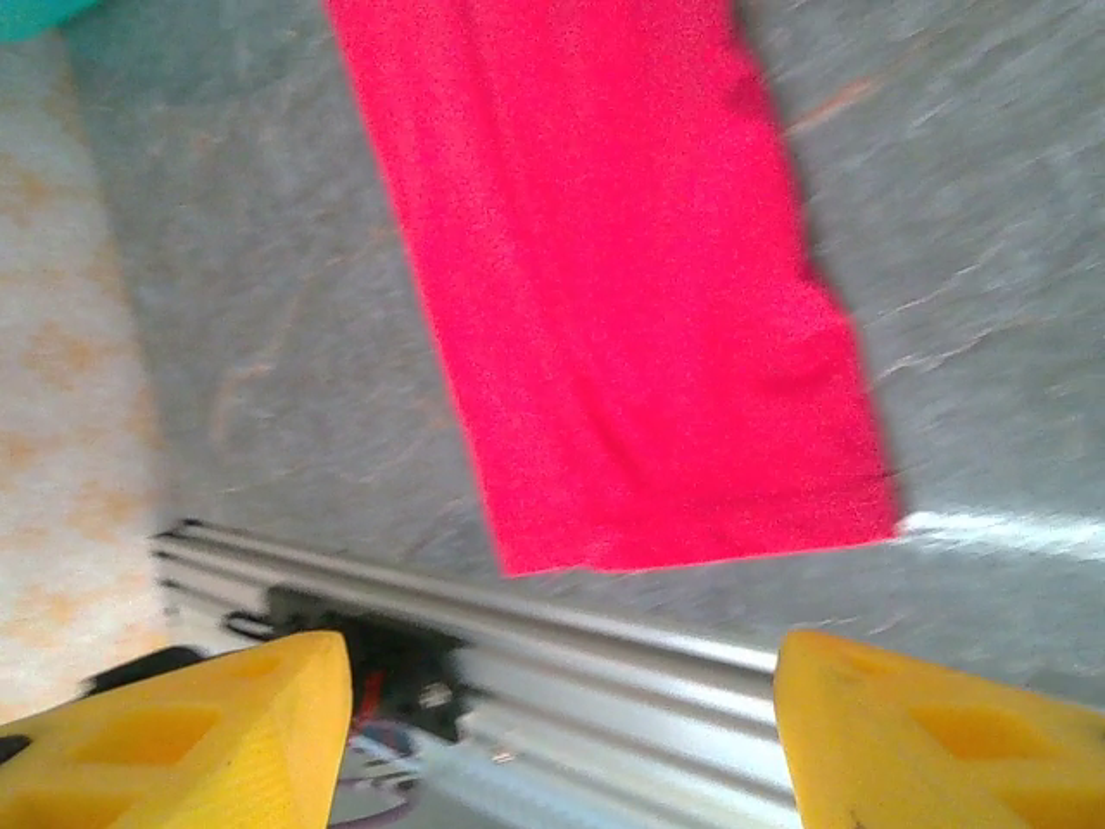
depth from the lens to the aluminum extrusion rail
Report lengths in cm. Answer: 30.5
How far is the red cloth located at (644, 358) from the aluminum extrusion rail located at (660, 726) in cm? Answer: 17.0
